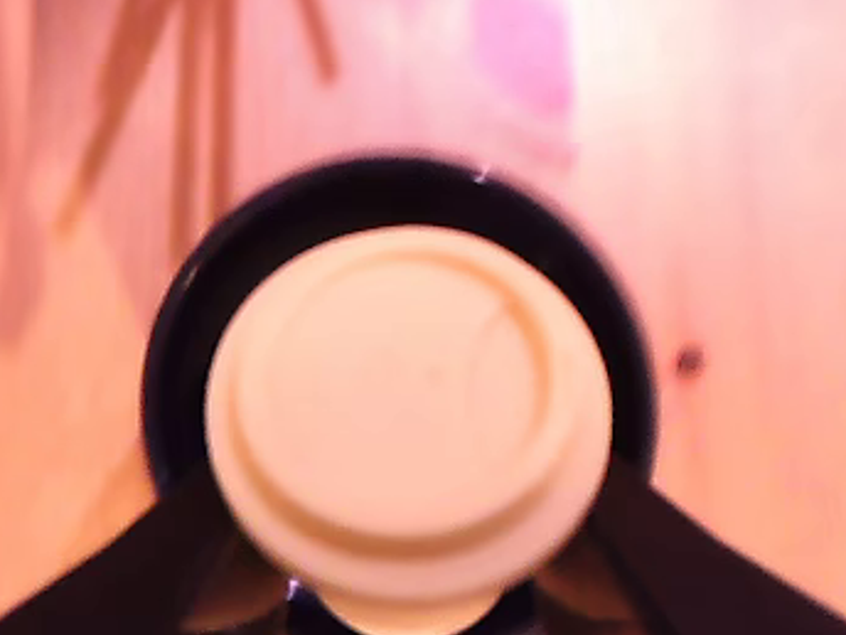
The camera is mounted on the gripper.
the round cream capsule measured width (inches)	1.3
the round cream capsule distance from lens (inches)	3.6
